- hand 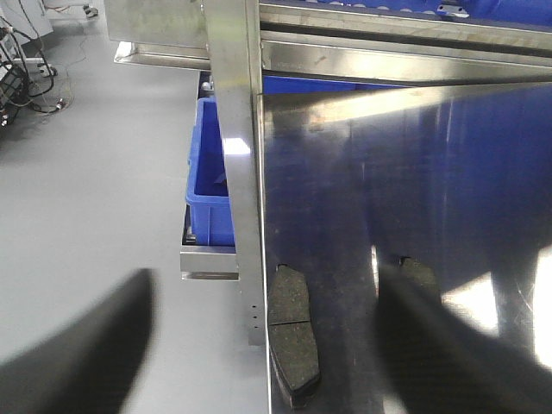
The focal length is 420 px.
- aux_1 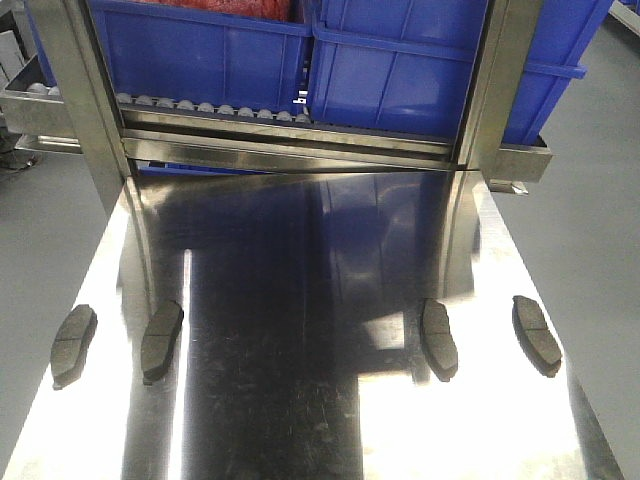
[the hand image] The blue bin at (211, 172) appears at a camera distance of 40.1 inches.
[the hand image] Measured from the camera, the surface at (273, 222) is 16.2 inches away.
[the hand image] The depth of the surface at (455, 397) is 3.7 inches.
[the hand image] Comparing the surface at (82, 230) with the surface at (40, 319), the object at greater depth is the surface at (82, 230).
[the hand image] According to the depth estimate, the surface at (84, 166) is 65.0 inches from the camera.
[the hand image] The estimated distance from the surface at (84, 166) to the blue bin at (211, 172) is 33.7 inches.
